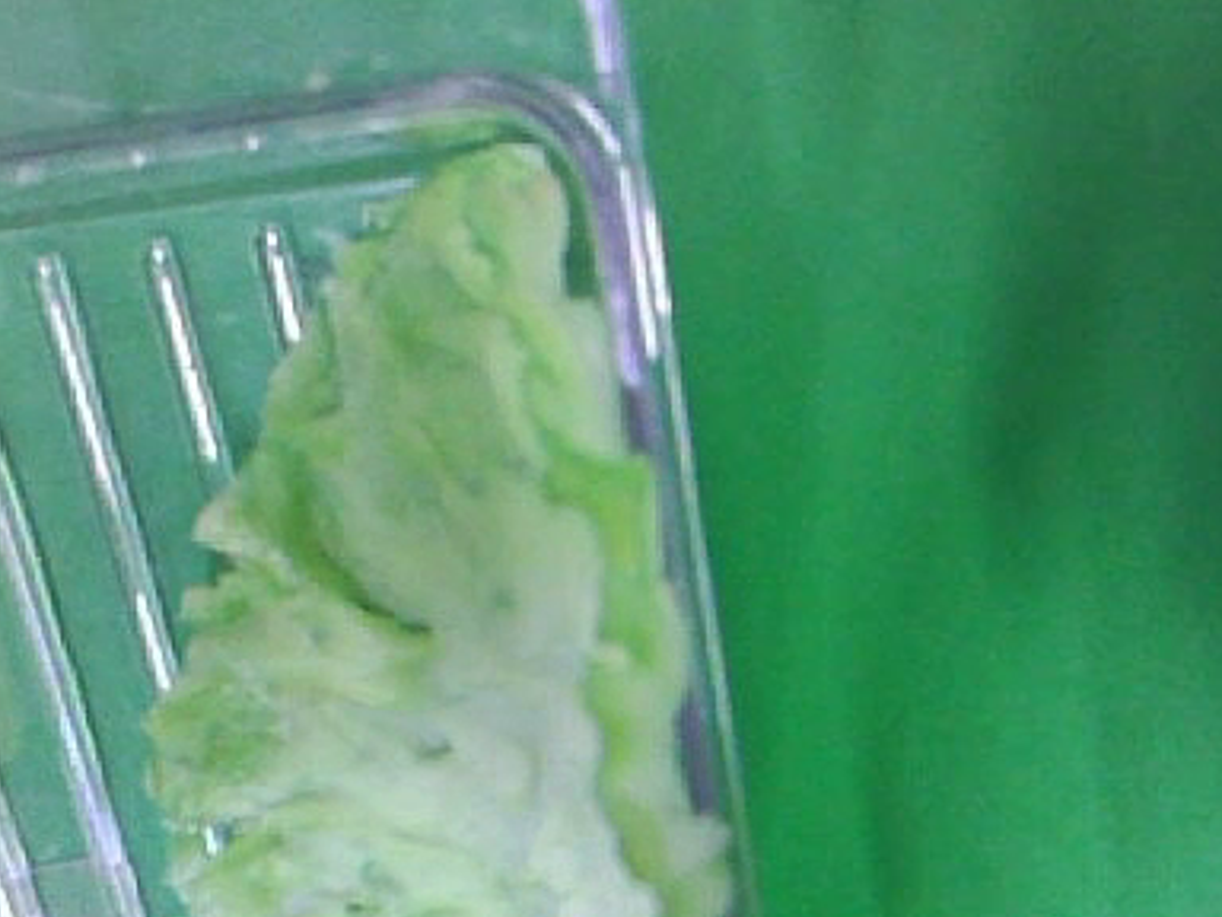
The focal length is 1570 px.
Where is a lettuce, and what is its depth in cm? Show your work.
Pixel: (415, 724)
Endpoints: (181, 892), (688, 799)
Span in pixels = √((688 − 181)² + (892 − 799)²) = 515 px
Real span ≈ 5.7 cm
Depth = focal length × real span ÷ span in pixels = 1570 × 5.7 ÷ 515 = 17.4 cm
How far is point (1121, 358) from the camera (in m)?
0.154
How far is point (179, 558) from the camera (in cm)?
16.2
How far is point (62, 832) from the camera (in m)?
0.172
